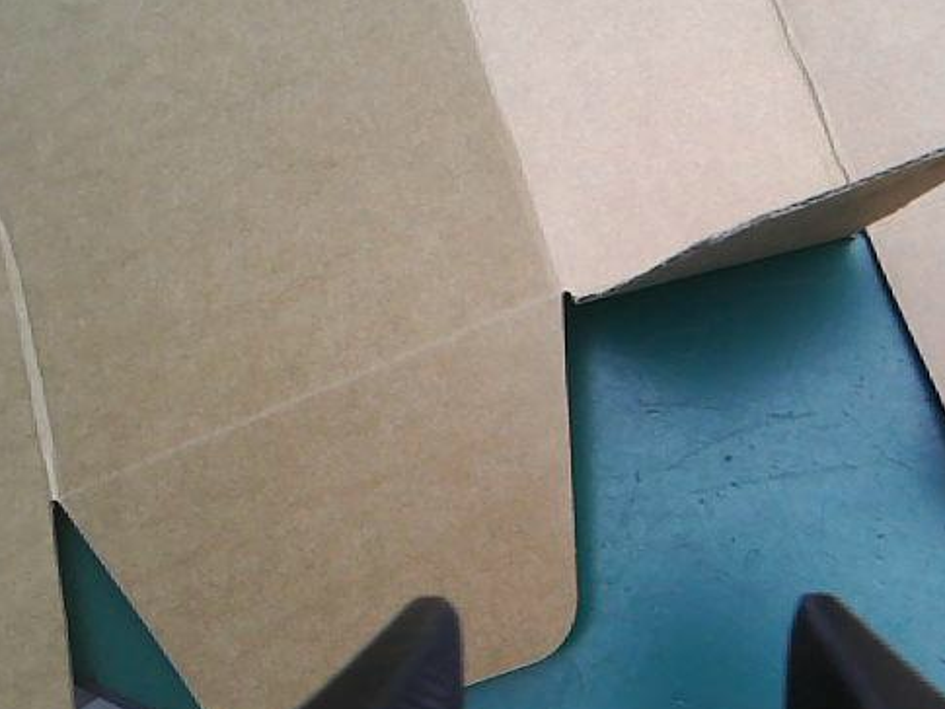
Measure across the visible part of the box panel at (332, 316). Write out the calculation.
Actual size ≈ 17.1 cm
Edge pixels: (41, 384), (550, 267)
Apparent size = √((550 - 41)² + (384 - 267)²) = 522 px
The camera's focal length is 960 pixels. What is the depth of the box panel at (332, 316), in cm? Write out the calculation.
Distance = focal length × actual size / apparent size = 960 × 17.1 / 522 = 31.4 cm
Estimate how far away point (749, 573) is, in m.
0.290
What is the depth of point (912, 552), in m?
0.287
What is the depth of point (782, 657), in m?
0.285
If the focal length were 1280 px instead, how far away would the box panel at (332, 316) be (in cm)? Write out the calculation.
Distance = focal length × actual size / apparent size = 1280 × 17.1 / 522 = 41.9 cm
